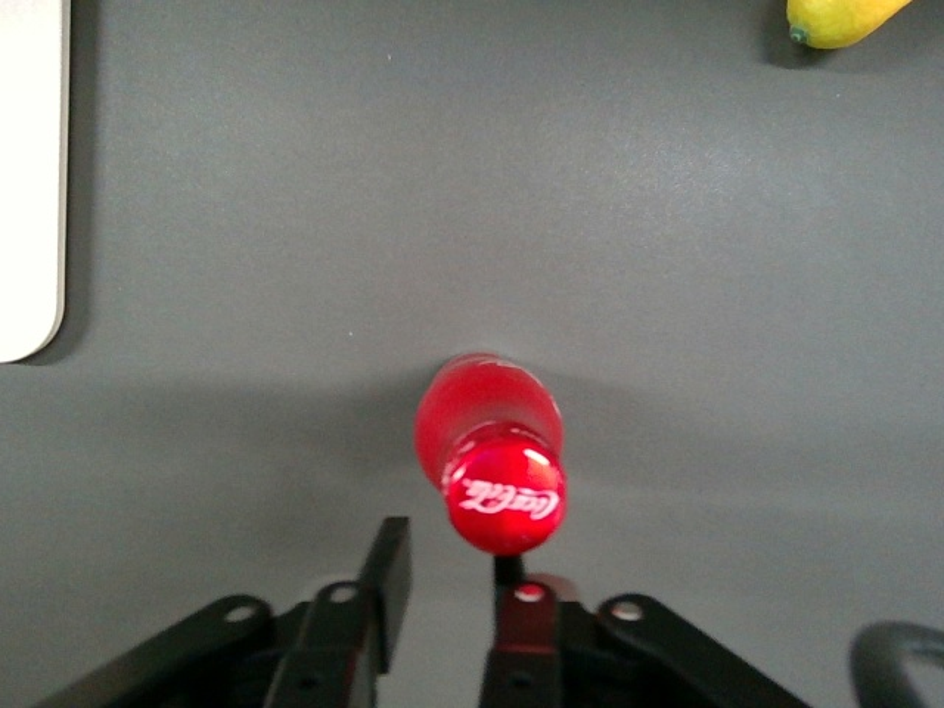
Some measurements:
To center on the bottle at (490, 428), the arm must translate right.
